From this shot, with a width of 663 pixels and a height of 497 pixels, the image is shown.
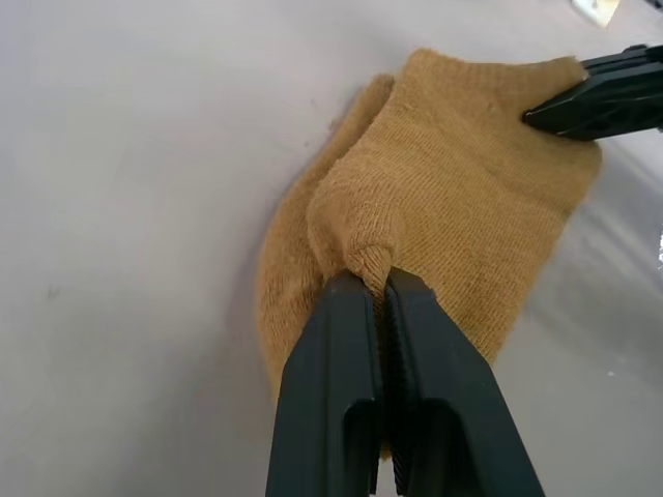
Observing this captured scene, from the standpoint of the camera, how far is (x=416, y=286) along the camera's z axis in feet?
0.261

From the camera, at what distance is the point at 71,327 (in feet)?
0.313

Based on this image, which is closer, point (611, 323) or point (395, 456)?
point (395, 456)

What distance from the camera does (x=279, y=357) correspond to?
0.102m

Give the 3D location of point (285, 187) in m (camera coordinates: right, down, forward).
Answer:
(-0.016, -0.022, 0.139)

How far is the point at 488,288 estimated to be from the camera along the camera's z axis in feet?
0.422

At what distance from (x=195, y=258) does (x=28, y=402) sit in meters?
0.049

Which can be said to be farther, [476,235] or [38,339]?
[476,235]

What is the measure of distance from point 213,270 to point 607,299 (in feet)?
0.537

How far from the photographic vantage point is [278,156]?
0.480 ft

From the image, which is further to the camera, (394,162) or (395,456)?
(394,162)

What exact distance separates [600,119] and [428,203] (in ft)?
0.341

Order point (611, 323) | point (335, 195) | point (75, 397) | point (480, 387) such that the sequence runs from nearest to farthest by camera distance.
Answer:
point (480, 387), point (75, 397), point (335, 195), point (611, 323)

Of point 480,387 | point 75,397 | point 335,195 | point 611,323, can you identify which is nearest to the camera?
point 480,387

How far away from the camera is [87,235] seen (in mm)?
107

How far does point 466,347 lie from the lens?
6.7cm

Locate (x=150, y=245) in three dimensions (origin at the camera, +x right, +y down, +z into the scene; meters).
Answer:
(-0.050, -0.002, 0.112)

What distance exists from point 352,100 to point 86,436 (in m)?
0.152

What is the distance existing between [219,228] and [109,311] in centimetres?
3.7

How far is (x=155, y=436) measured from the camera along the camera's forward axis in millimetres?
90

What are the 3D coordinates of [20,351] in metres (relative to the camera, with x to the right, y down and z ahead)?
(-0.069, 0.022, 0.089)

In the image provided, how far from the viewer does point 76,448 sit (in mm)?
84

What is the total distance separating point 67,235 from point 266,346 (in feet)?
0.195
